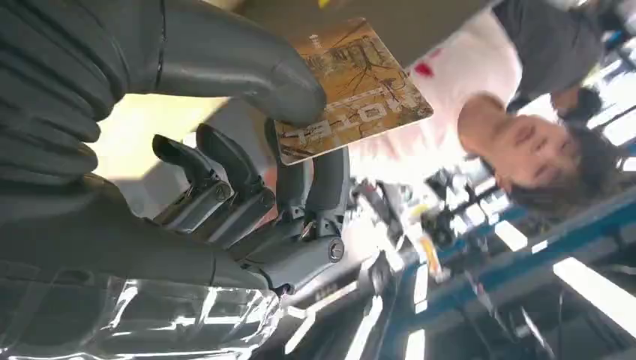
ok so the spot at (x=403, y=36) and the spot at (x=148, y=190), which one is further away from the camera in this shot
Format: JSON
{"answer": "spot at (x=148, y=190)"}
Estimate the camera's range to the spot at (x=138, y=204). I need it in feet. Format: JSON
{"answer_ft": 5}
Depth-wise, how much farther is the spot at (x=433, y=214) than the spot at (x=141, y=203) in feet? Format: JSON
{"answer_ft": 2}
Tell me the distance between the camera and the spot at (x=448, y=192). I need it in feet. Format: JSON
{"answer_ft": 6}
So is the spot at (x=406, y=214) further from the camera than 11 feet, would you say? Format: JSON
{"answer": false}
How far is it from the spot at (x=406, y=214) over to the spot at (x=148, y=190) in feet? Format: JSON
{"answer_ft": 5}
